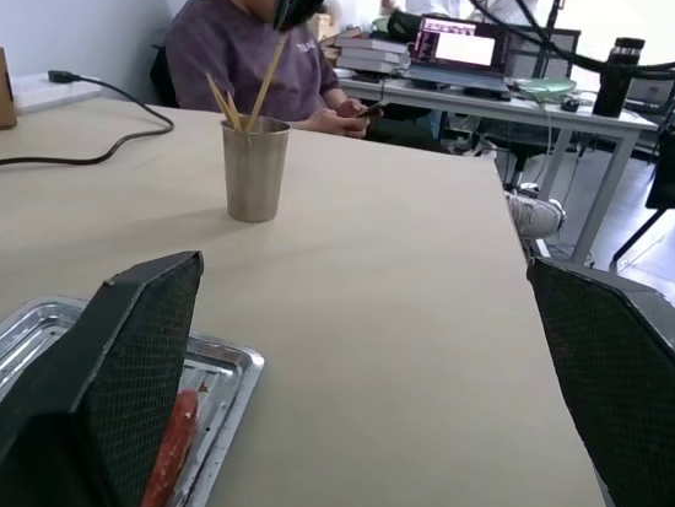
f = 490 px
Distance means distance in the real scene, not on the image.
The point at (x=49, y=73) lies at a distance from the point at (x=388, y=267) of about 691 mm.
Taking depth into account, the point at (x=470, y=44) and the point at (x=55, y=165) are 1551 mm apart.
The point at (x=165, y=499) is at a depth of 189 mm.
